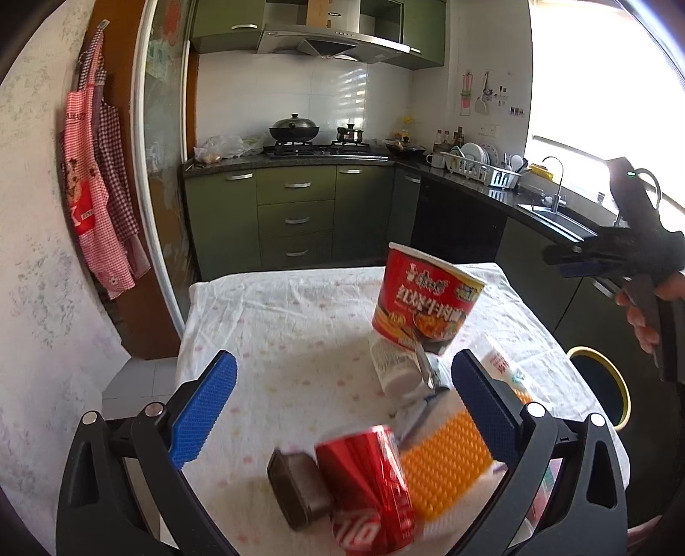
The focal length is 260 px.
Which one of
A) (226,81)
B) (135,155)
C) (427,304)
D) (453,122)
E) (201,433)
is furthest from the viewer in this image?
(453,122)

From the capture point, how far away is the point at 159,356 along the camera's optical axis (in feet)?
3.382

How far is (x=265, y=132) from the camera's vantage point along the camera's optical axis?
1579 mm

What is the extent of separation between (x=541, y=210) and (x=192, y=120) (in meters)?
2.099

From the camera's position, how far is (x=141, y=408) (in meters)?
0.807

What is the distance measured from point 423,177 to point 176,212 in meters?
1.307

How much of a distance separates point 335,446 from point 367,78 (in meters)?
2.231

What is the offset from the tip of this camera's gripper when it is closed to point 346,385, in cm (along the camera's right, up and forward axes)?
(0.9, -8.7, 16.1)

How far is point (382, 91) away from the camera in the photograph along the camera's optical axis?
1685 mm

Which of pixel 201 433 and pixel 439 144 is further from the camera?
pixel 439 144

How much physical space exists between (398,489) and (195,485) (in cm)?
18.9

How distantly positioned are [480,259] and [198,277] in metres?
1.580

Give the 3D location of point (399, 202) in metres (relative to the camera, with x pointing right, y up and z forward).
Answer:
(0.374, 0.494, 1.568)

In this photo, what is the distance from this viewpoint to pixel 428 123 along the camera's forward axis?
5.557 ft

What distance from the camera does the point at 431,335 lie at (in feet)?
0.896

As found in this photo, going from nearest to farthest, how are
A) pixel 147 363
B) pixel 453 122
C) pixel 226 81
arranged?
1. pixel 147 363
2. pixel 226 81
3. pixel 453 122

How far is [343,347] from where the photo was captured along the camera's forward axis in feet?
1.120

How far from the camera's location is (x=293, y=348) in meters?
0.334

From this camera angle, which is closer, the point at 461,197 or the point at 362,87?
the point at 461,197

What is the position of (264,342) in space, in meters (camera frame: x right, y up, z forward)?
(-0.102, -0.082, 0.339)

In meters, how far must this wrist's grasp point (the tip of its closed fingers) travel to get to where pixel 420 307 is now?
0.164

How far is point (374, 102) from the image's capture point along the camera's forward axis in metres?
1.720

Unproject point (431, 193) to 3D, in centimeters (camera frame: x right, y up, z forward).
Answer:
(48.8, 47.2, 129.1)

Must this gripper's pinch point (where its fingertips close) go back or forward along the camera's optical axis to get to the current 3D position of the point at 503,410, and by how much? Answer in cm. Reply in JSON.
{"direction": "back", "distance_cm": 6.5}

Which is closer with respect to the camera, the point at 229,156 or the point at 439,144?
the point at 229,156

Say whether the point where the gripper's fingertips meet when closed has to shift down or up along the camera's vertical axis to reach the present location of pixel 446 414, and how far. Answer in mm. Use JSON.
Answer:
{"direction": "down", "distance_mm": 92}

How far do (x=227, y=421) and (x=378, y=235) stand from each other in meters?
1.633
